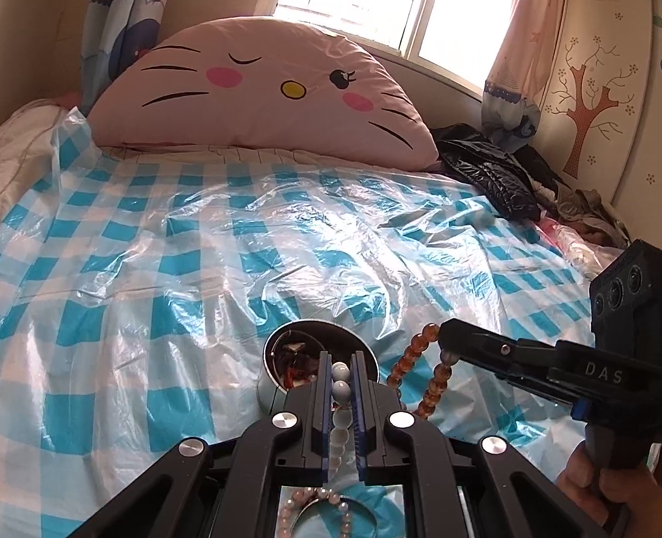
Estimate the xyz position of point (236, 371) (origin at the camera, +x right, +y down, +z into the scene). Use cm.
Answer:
(-8.4, 9.0, 24.9)

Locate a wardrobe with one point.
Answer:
(633, 89)

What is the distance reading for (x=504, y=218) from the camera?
0.84m

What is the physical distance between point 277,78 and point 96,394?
81.5 cm

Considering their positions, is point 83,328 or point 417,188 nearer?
point 83,328

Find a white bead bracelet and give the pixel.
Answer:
[339, 427]

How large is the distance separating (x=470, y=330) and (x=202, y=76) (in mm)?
825

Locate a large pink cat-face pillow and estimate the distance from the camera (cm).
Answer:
[260, 89], 69.7 cm

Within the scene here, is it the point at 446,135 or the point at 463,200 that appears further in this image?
the point at 446,135

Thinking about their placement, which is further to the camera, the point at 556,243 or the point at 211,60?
the point at 556,243

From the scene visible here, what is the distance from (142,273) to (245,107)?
1.920 ft

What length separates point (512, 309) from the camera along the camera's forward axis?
42.1 cm

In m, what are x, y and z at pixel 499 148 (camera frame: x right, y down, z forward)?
(0.679, -0.497, 1.021)

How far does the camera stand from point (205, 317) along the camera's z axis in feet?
0.93

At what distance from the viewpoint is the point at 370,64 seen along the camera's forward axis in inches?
32.45

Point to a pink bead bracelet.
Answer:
[319, 530]

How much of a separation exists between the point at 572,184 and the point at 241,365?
174.3 cm

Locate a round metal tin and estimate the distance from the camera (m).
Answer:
(270, 391), 0.214 m

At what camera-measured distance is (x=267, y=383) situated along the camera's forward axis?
217 mm

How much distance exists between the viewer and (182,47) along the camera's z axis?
578 millimetres

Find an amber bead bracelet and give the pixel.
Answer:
[410,360]

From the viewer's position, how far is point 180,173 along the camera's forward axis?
61.4 centimetres

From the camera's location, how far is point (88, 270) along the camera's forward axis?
0.29 metres
